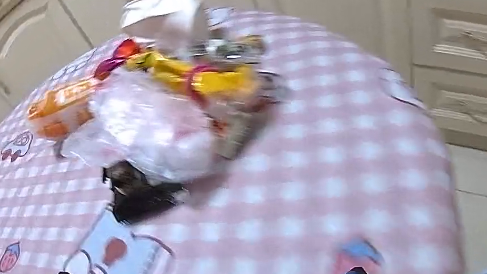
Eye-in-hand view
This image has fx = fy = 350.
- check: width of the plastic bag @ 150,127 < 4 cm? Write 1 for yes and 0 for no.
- 0
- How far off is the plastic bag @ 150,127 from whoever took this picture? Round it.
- 0.21 m
